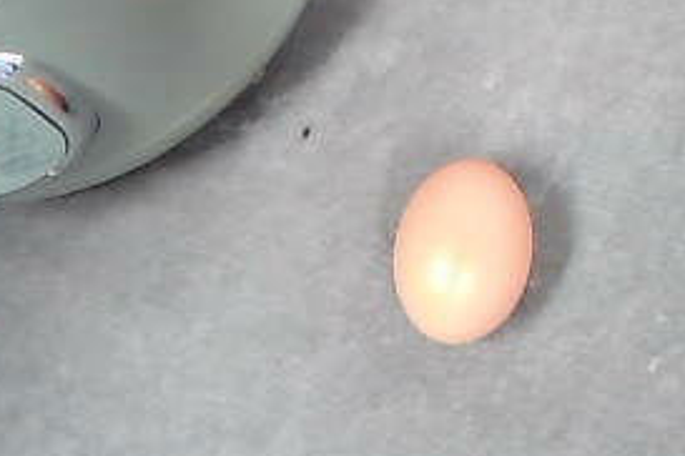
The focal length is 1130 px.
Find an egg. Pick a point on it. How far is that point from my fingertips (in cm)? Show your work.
Where the fingertips would meet: at (355, 380), depth ≈ 12.3 cm
Egg: at (462, 249), depth ≈ 34.0 cm
Forward = object depth − fingertip depth = 34.0 − 12.3 = 21.7 cm
Right of the fingertips ≈ 3.4 cm
Down from the fingertips ≈ 1.3 cm
Distance = √(forward² + right² + down²) = √(21.7² + 3.4² + 1.3²) = 22.0 cm
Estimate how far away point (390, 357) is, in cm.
37.0
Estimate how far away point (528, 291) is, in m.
0.366
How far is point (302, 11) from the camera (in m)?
0.410
